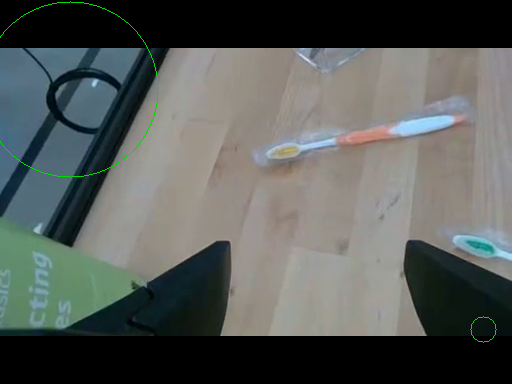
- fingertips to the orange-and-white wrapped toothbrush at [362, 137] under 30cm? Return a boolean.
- true
